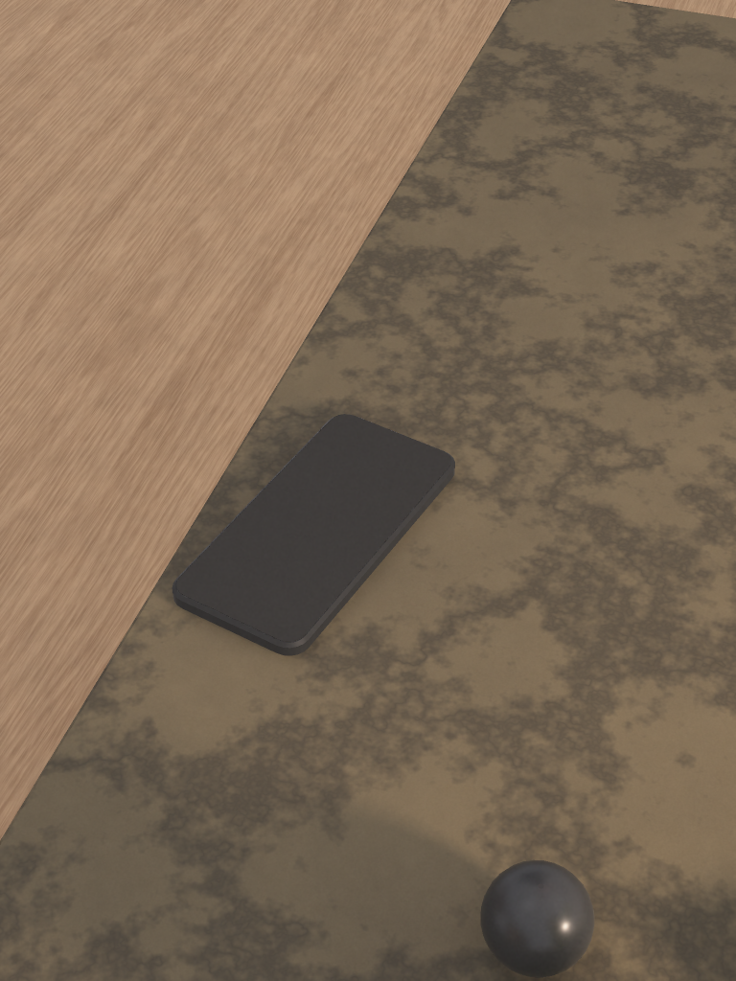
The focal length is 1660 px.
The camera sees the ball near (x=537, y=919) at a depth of 56.2 cm.
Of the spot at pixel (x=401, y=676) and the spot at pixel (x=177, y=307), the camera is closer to the spot at pixel (x=401, y=676).
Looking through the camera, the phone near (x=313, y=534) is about 73.8 cm away.
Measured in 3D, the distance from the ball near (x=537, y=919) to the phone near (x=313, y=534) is 23.1 cm.
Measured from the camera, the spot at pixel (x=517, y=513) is 75.9 cm away.
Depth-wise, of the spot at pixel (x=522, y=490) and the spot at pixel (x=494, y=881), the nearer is the spot at pixel (x=494, y=881).
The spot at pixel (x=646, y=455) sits 78.7 cm from the camera.
